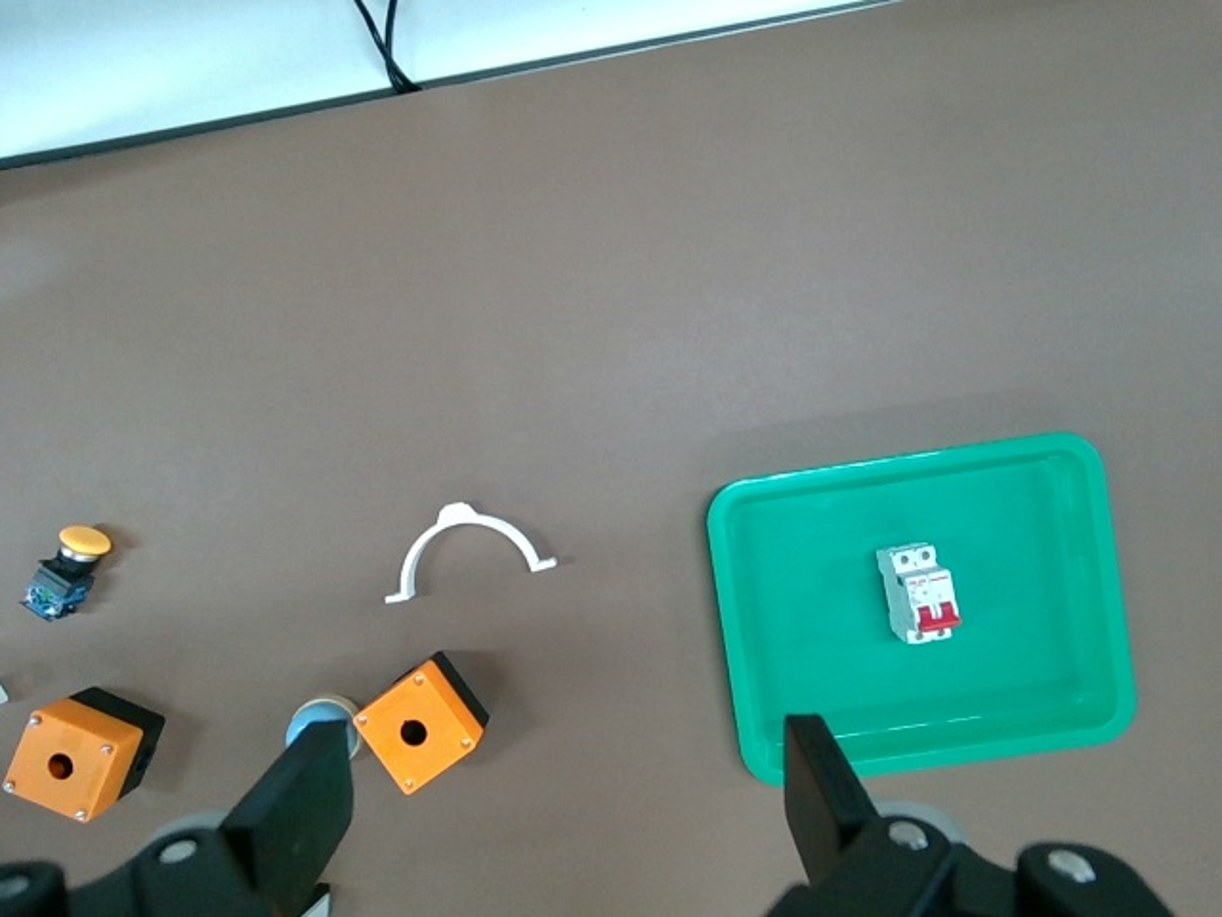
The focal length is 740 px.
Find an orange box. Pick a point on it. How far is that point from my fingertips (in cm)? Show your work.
Where the fingertips would meet: at (566, 730), depth ≈ 16.4 cm
Orange box: at (426, 725), depth ≈ 59.4 cm
Forward = object depth - fingertip depth = 59.4 - 16.4 = 43.0 cm
Right of the fingertips ≈ -14.1 cm
Down from the fingertips ≈ 15.3 cm
Distance = √(forward² + right² + down²) = √(43.0² + (-14.1)² + 15.3²) = 47.8 cm
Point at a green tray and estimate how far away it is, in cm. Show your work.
Position in the image: (1033, 677)
Edges: (723, 639), (1120, 581)
Apparent span = √((1120 - 723)² + (639 - 581)²) = 401 px
Real span ≈ 33.5 cm
Depth = focal length × real span / apparent span = 740 × 33.5 / 401 = 61.8 cm
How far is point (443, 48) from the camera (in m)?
0.650
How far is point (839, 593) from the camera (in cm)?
64.5
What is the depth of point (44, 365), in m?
0.666
